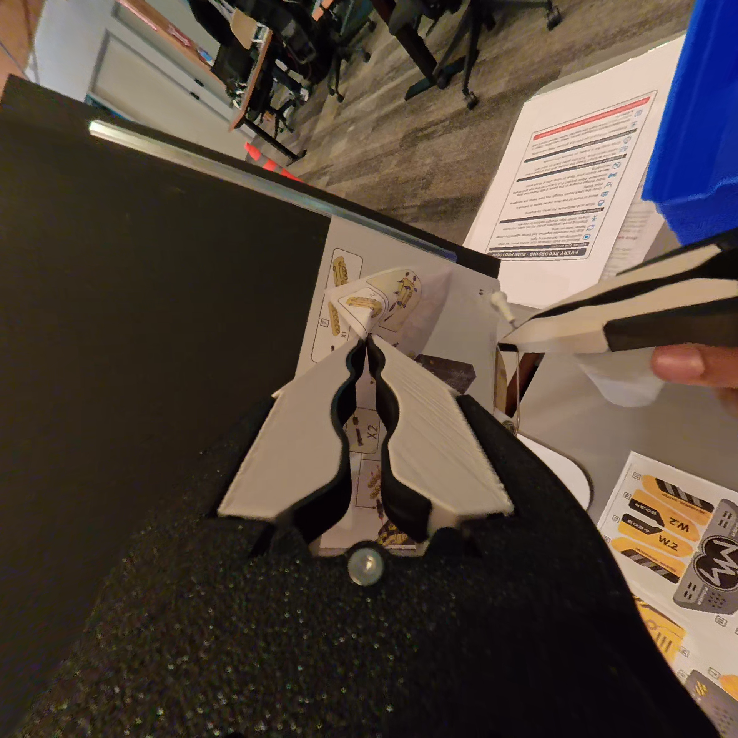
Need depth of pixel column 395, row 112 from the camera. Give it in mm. Roughly 2194 mm
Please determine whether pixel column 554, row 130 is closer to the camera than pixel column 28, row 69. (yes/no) Yes
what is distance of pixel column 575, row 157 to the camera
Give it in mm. Roughly 355 mm
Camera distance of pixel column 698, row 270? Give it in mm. Roughly 142 mm
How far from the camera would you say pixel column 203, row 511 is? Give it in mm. Roughly 64 mm
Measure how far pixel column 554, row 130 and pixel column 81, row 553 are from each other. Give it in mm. Roughly 569 mm
